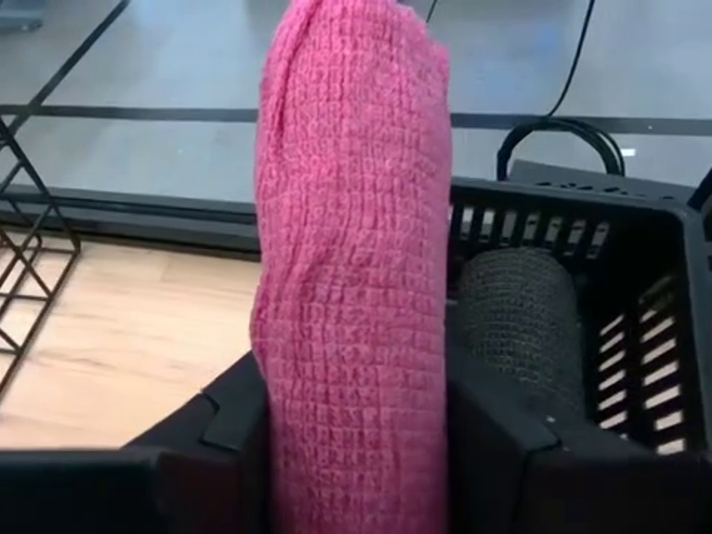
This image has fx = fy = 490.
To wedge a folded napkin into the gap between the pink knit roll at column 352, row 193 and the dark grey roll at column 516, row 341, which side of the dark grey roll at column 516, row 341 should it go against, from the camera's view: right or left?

Left

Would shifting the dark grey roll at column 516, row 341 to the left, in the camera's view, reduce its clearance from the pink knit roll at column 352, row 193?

Yes

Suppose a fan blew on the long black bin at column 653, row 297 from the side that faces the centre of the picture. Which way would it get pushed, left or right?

Right

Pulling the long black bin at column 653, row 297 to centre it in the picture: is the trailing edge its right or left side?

Right

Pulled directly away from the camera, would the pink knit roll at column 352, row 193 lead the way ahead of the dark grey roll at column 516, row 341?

No

